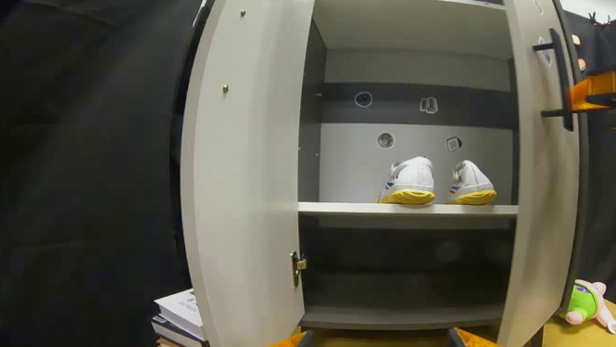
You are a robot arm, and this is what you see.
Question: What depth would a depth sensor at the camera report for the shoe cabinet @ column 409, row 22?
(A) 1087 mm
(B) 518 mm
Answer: B

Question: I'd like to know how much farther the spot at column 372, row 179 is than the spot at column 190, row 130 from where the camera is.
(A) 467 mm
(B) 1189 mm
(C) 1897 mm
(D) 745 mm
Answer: A

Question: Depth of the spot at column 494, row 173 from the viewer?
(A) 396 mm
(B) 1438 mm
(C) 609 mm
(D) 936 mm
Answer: C

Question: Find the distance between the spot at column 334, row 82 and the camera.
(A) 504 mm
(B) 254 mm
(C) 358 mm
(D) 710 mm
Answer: D

